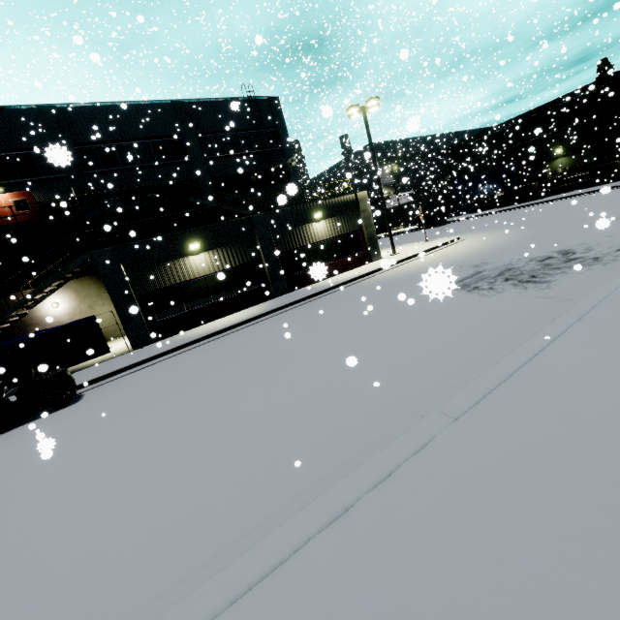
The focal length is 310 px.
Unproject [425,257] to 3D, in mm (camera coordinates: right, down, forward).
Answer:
(7235, -3300, 19375)

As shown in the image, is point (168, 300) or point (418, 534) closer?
point (418, 534)

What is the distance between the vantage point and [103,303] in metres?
21.4

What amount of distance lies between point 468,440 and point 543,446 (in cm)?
74

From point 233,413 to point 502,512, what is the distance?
5.11 m

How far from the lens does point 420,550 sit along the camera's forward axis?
269 cm

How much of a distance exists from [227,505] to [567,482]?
12.7 feet

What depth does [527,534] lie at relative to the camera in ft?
8.50

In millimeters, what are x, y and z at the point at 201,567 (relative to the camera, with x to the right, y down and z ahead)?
(-1202, 2837, 3420)

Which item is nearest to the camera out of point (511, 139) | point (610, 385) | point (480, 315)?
point (610, 385)

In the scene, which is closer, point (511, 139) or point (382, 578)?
point (382, 578)

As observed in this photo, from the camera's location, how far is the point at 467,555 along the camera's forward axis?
2551mm

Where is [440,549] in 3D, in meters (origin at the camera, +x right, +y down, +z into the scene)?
(1.12, 2.05, 2.65)

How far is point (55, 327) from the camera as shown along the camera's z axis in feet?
45.2

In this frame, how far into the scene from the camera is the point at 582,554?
2.35 meters

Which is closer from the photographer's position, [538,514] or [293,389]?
[538,514]

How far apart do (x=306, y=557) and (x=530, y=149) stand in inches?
333

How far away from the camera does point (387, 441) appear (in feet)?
14.4

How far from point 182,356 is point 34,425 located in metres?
4.89

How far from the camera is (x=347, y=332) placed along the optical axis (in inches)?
379

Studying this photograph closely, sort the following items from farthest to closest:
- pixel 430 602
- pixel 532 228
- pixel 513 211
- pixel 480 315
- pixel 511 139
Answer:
pixel 511 139 → pixel 513 211 → pixel 532 228 → pixel 480 315 → pixel 430 602

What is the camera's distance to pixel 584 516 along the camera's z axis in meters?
2.58

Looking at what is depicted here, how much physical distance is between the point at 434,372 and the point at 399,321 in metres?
3.52
